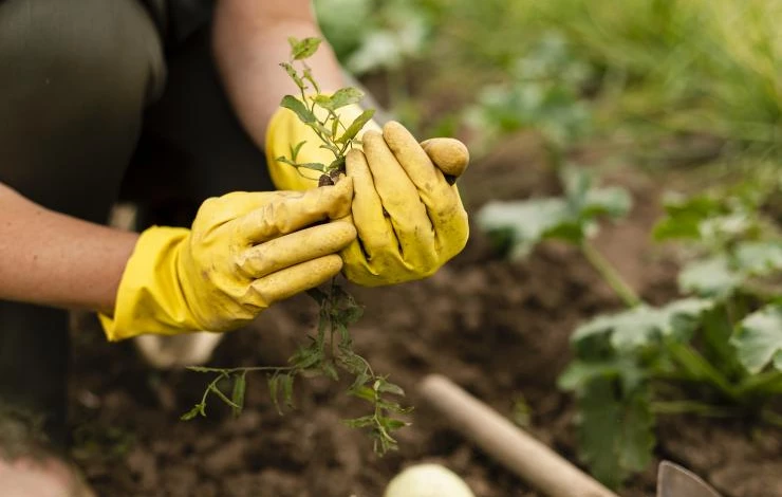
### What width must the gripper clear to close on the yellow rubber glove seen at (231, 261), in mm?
Around 92 mm, I'd say.

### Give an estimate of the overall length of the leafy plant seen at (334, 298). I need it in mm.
Approximately 317 mm.

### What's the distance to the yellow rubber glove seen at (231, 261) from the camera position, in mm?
The yellow rubber glove seen at (231, 261) sits about 1038 mm away.

